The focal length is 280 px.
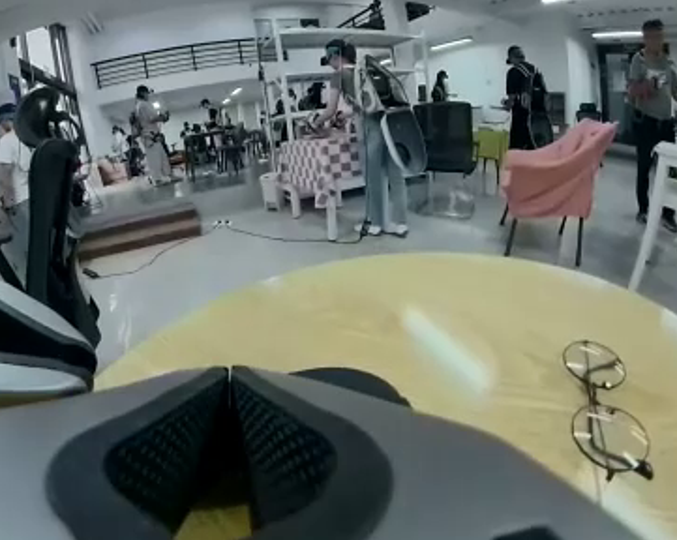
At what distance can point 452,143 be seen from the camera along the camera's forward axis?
229.6 centimetres

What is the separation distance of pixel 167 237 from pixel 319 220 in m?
1.527

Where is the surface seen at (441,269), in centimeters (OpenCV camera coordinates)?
(11.9, 0.0, 34.3)

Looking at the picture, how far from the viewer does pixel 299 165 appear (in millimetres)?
2291

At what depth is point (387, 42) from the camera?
297.5 centimetres

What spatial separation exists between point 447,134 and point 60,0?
4.033 metres

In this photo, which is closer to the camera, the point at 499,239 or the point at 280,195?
the point at 499,239

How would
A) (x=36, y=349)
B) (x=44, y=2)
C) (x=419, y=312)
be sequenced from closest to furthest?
(x=36, y=349) → (x=419, y=312) → (x=44, y=2)

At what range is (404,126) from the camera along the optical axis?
5.986ft

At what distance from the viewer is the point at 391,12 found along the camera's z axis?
10.186 ft

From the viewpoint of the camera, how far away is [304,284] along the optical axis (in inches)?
12.61

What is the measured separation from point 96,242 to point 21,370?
10.170ft

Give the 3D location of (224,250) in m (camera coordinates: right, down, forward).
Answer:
(-0.929, -0.151, 2.207)

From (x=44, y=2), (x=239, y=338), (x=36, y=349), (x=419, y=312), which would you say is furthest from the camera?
(x=44, y=2)

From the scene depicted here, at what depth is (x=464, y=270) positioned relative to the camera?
1.111ft

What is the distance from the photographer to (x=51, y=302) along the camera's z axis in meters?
0.524

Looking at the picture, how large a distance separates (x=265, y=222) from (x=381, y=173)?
123.1 centimetres

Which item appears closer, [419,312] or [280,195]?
[419,312]

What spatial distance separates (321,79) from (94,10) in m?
2.671

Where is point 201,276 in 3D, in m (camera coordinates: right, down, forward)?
(-0.953, 0.066, 1.855)

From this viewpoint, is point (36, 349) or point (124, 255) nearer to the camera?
point (36, 349)

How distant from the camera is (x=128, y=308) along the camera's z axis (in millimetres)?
1500

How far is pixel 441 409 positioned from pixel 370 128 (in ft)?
6.602
